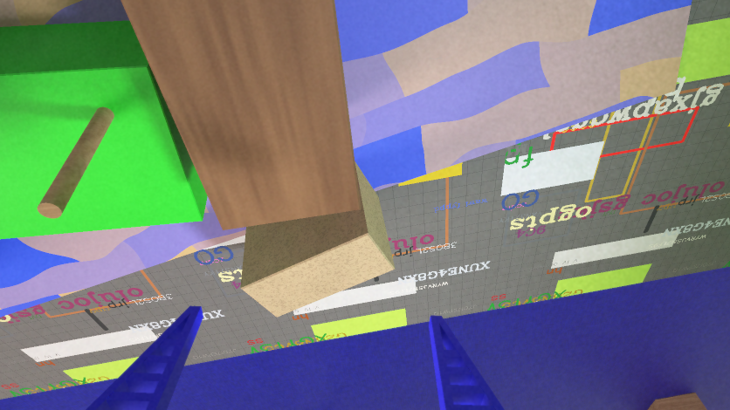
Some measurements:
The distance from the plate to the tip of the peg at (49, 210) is 6.0 cm.
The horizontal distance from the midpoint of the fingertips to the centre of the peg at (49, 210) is 8.5 cm.
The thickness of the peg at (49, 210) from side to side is 0.7 cm.
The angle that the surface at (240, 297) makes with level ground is 0°.
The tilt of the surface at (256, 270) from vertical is 0°.
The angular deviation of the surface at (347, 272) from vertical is 90°.
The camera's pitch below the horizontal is 47°.
